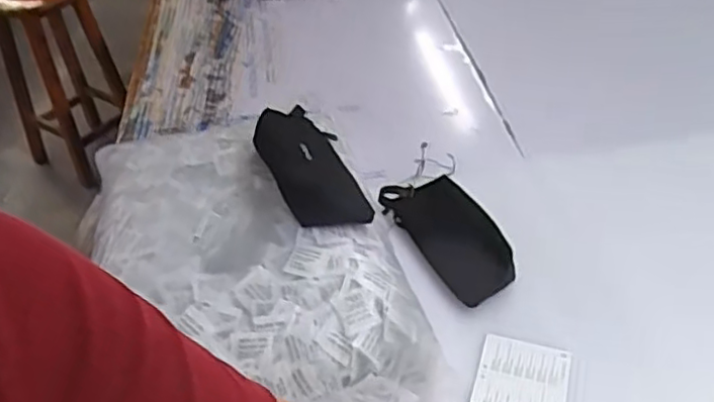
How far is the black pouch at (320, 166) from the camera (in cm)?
78.8
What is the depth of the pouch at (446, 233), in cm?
83.4
